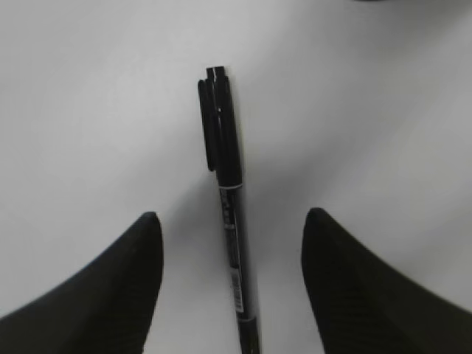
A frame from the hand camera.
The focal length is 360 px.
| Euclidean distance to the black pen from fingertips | 1.7 inches |
